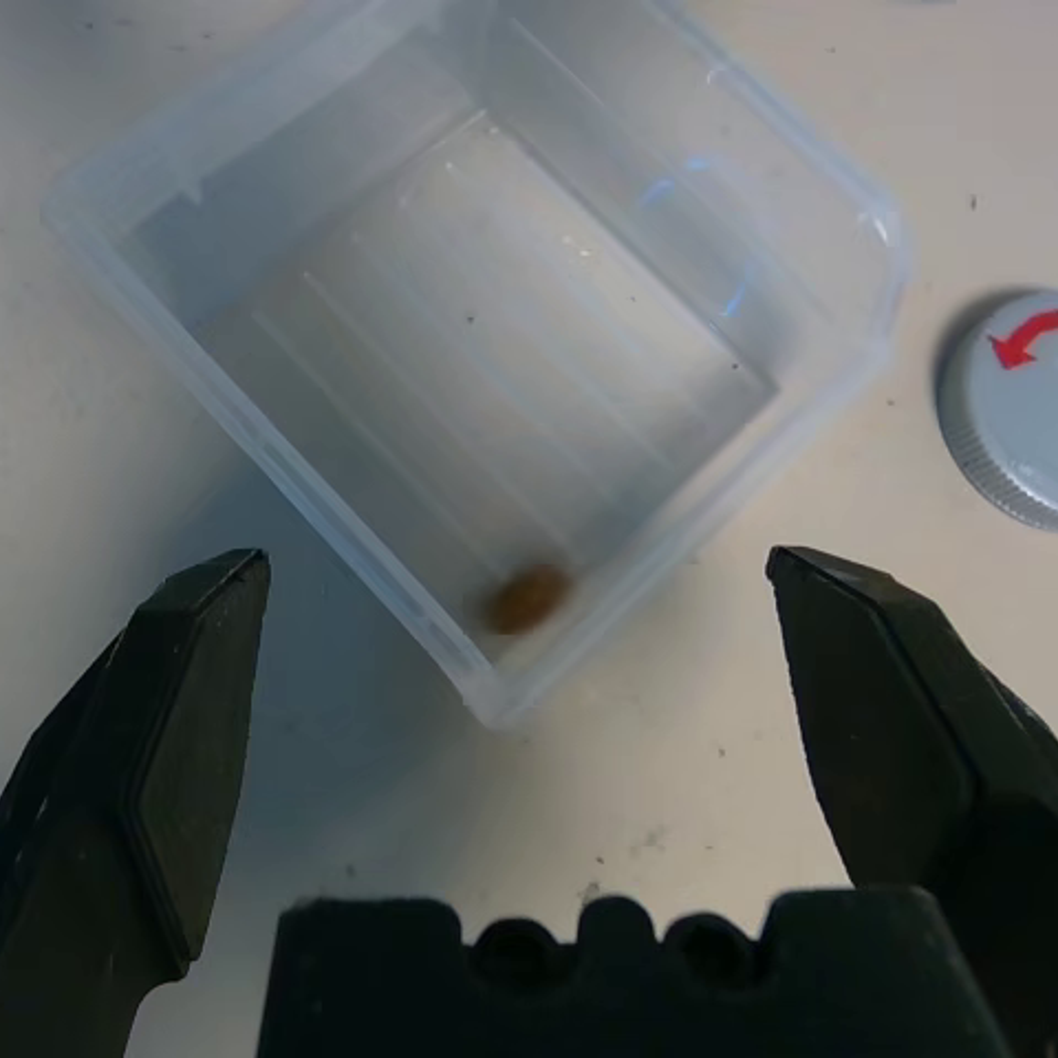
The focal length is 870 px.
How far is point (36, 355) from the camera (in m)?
0.180
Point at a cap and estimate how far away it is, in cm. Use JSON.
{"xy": [1050, 408], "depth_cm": 17.1}
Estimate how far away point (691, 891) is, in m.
0.157
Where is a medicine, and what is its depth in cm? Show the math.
Location: (527, 598)
Edges: (486, 627), (564, 570)
Apparent size = sqrt((564 - 486)^2 + (627 - 570)^2) = 97 px
Real size ≈ 1.9 cm
Distance = focal length * real size / apparent size = 870 * 1.9 / 97 = 17.0 cm
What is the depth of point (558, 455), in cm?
17.4
